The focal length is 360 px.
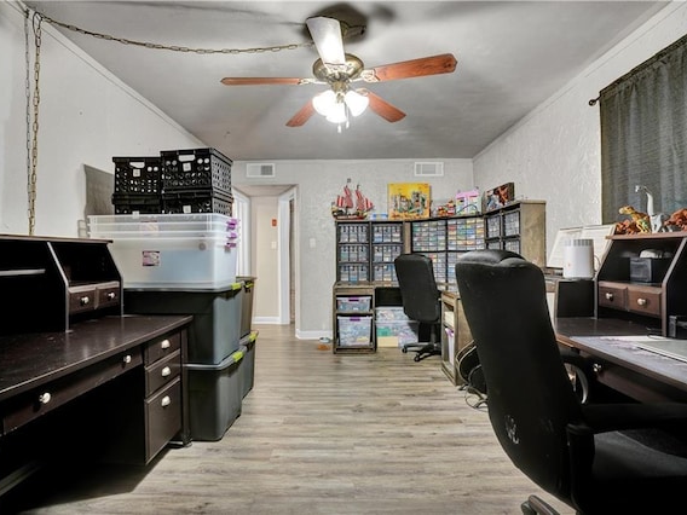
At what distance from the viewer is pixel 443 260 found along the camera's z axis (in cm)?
466

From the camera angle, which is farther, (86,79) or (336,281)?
(336,281)

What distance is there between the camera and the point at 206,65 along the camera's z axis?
2.52 meters

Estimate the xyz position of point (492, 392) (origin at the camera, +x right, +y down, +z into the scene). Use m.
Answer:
(0.47, 0.43, 1.16)

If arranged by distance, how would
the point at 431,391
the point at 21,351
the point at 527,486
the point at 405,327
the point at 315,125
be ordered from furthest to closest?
the point at 405,327 > the point at 315,125 > the point at 431,391 > the point at 527,486 > the point at 21,351

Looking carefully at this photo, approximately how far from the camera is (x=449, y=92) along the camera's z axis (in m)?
2.99

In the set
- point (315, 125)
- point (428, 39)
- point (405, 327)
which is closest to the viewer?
point (428, 39)

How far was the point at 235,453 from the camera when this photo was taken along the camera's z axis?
208 centimetres

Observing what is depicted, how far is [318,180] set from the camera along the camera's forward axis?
5.05 meters

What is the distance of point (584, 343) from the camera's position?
56.5 inches

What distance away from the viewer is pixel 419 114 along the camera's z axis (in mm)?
3451

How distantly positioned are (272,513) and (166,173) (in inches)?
79.9

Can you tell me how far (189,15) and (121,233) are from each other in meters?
1.33

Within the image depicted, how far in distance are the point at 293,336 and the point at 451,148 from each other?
3.31 metres

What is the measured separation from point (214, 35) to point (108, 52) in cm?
78

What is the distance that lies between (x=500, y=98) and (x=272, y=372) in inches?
128

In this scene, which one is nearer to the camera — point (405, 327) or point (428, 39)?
point (428, 39)

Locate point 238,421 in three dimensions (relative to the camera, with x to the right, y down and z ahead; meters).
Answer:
(-0.73, 1.14, 2.50)

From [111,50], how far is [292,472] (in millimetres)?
2793

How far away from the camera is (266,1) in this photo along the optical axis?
189 centimetres

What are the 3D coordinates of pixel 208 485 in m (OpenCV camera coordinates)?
(-0.67, 1.13, 1.79)

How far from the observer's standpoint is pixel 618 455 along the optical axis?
3.65 feet

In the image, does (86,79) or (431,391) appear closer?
(86,79)
